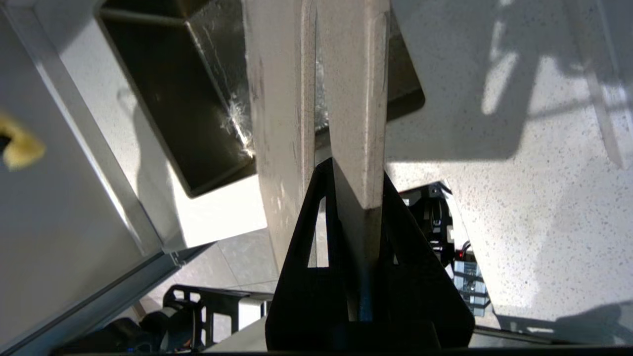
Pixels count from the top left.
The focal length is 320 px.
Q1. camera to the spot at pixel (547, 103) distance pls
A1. Its depth is about 36.8cm.

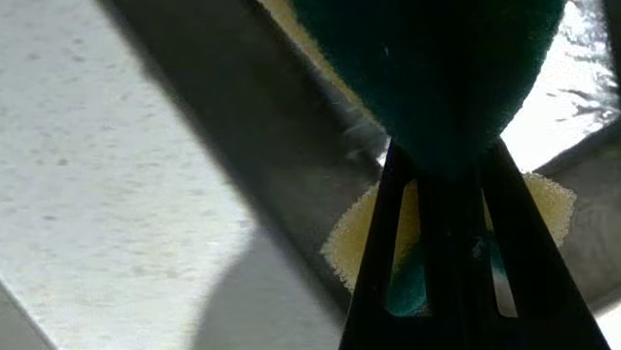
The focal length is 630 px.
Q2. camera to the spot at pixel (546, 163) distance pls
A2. Its depth is about 49.5cm.

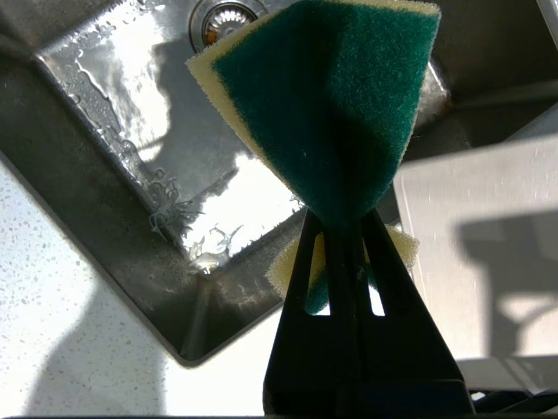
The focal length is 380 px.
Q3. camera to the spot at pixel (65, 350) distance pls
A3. Its depth is about 35.1cm.

